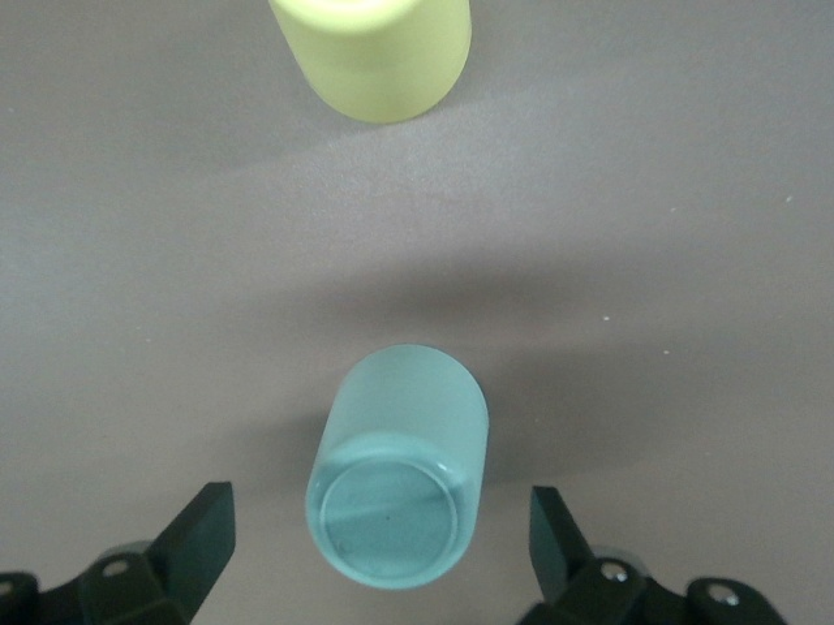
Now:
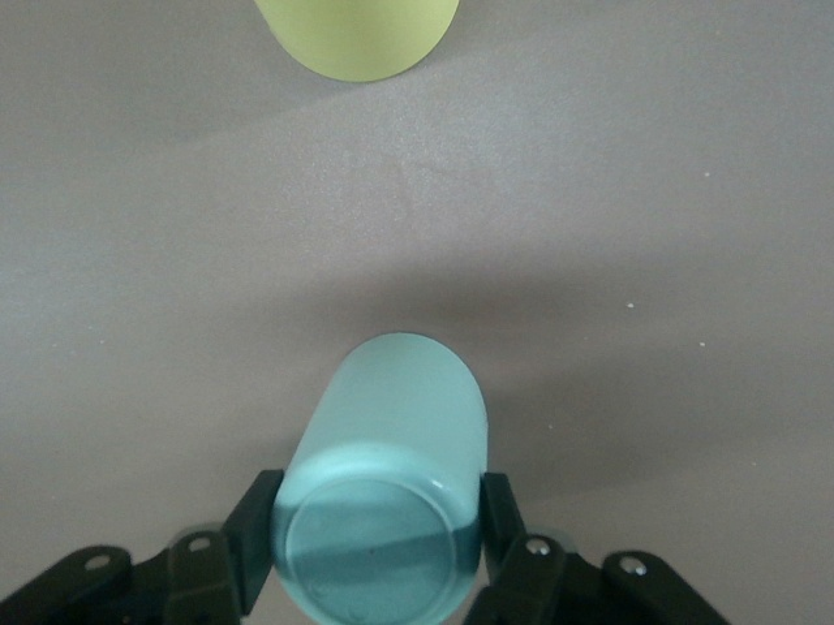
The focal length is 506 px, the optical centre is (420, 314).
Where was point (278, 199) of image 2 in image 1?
[306, 221]
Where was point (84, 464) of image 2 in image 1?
[128, 448]
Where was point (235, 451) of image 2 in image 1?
[262, 439]
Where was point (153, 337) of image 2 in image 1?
[193, 338]
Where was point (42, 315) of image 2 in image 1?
[95, 317]
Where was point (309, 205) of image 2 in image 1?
[333, 226]
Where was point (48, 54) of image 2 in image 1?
[111, 92]
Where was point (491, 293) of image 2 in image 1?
[489, 306]
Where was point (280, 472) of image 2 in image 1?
[311, 454]
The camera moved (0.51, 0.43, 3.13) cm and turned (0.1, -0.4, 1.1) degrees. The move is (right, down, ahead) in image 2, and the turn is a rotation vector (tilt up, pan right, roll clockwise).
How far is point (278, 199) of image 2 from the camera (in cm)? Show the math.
Same point in image 1: (306, 221)
Lens distortion: small
With the camera's turn undone = (306, 221) rotated by (-0.1, 0.4, -1.1) degrees = (308, 224)
Disparity in x = 308 − 278 = 30 px
Pixels from centre = 308 − 420 = -112 px
Depth = (focal length × move right − pixels from centre × move ahead) ÷ disparity = (506 × 0.51 − (-112) × 3.13) ÷ 30 = (258.06 − (-350.56)) ÷ 30 = 608.62 ÷ 30 = 20.3 cm
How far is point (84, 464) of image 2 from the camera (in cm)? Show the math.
Same point in image 1: (128, 448)
Lens distortion: small
With the camera's turn undone = (128, 448) rotated by (-0.1, 0.4, -1.1) degrees = (135, 454)
Disparity in x = 135 − 84 = 51 px
Pixels from centre = 135 − 420 = -285 px
Depth = (focal length × move right − pixels from centre × move ahead) ÷ disparity = (506 × 0.51 − (-285) × 3.13) ÷ 51 = (258.06 − (-892.05)) ÷ 51 = 1150.11 ÷ 51 = 22.6 cm
